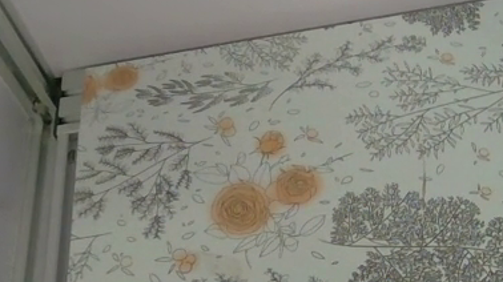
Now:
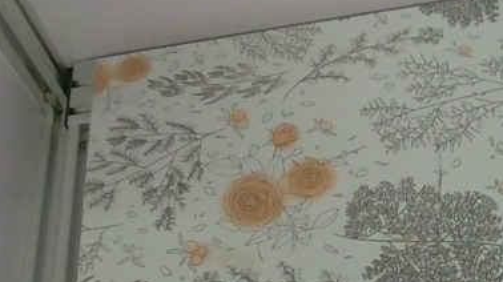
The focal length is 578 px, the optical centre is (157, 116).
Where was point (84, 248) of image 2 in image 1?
[73, 257]
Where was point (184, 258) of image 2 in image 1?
[173, 266]
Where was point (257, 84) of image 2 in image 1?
[244, 92]
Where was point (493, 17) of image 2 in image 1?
[474, 25]
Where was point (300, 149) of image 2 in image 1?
[286, 157]
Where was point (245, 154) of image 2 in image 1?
[232, 163]
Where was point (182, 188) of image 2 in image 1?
[171, 196]
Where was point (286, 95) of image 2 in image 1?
[273, 103]
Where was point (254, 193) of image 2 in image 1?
[242, 201]
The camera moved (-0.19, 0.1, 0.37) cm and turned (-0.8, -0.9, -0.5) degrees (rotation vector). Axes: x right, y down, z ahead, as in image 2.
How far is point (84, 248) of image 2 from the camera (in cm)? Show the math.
Same point in image 1: (73, 257)
Lens distortion: small
Corrected for the turn = (73, 257) rotated by (0.8, 0.9, 0.5) degrees = (81, 247)
Disparity in x = 81 − 84 = -3 px, too small to triangulate
Depth by eye ≈ 39.5 cm
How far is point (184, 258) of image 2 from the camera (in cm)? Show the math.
Same point in image 1: (173, 266)
Lens distortion: small
Corrected for the turn = (173, 266) rotated by (0.8, 0.9, 0.5) degrees = (181, 258)
Disparity in x = 181 − 184 = -3 px, too small to triangulate
Depth by eye ≈ 37.3 cm
